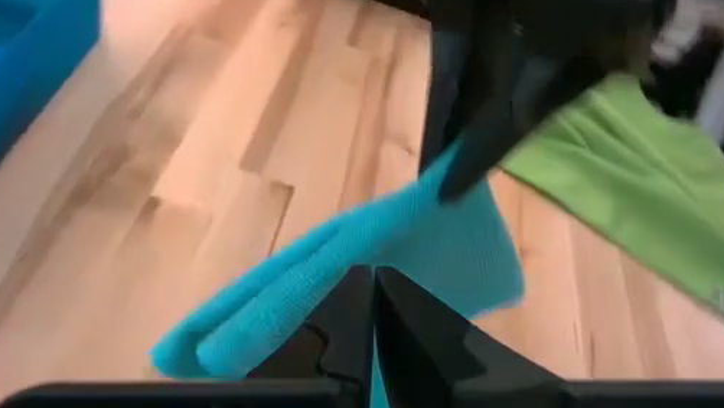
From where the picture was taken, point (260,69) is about 39.1 cm away.
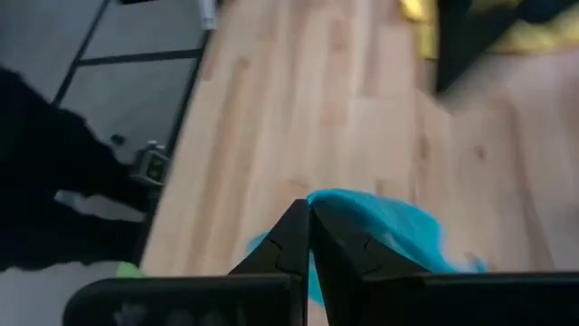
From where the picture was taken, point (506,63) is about 41.2 cm away.
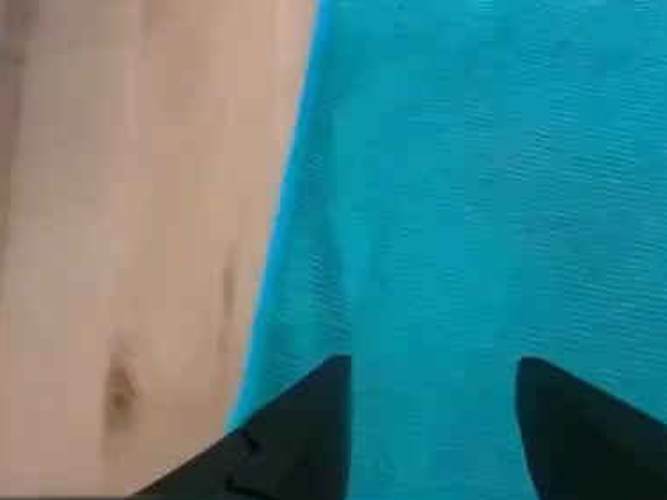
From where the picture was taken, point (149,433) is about 15.1 cm away.
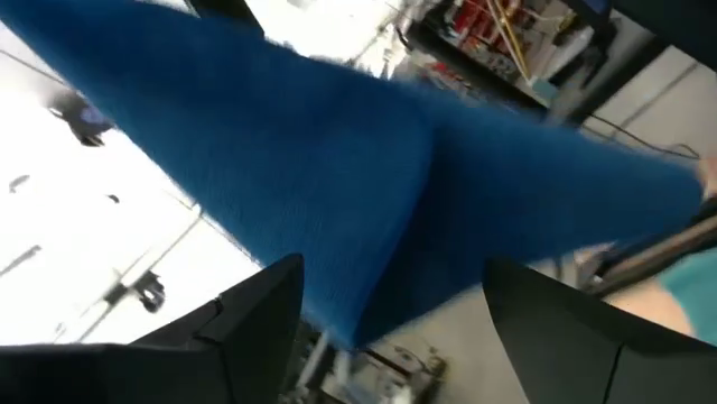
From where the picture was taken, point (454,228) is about 13.0 cm away.
